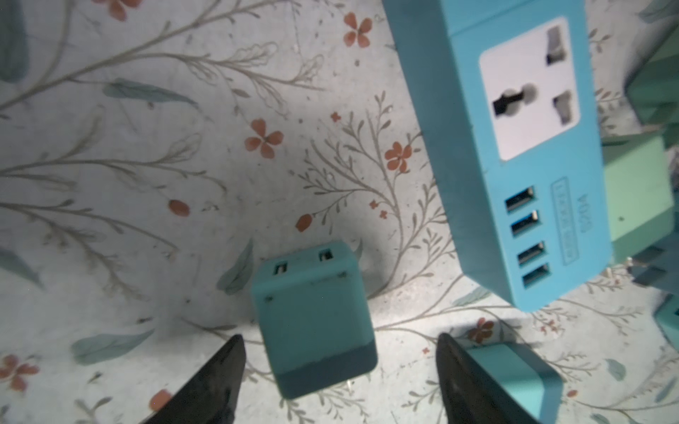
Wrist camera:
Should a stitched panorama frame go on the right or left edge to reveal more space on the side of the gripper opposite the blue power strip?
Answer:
left
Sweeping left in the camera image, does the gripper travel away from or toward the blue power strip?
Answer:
away from
